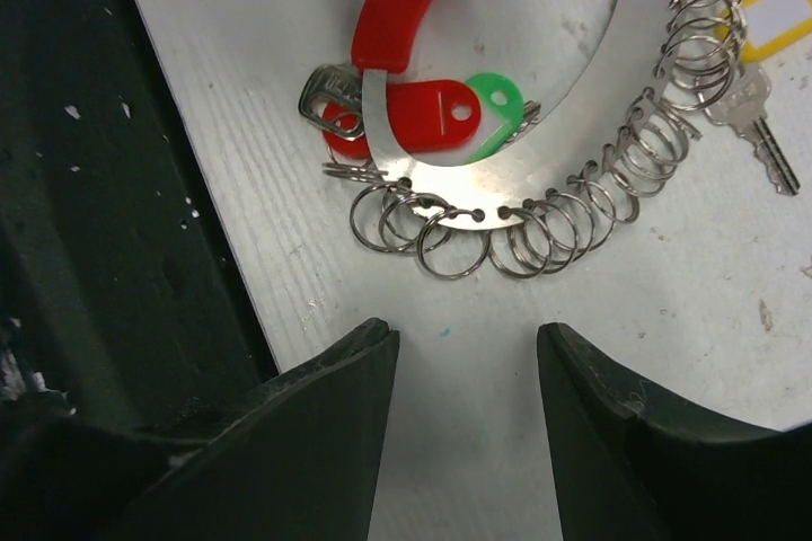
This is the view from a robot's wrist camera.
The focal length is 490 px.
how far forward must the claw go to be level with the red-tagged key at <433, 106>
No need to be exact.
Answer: 2 inches
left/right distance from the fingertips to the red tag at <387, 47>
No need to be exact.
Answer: 1 inch to the left
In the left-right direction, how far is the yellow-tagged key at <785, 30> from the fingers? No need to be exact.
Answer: 4 inches to the right
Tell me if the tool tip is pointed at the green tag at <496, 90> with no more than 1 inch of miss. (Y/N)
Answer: N
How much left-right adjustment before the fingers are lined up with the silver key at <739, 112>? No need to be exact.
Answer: 4 inches to the right
